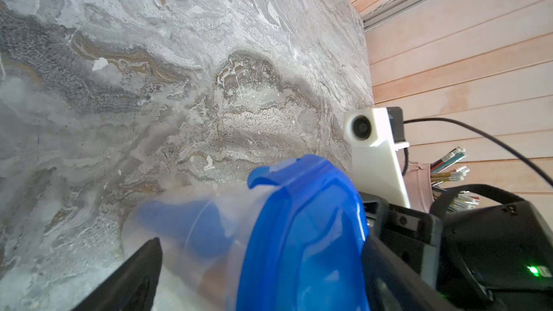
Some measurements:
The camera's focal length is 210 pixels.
To grasp the container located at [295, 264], the jaws have to slide right.
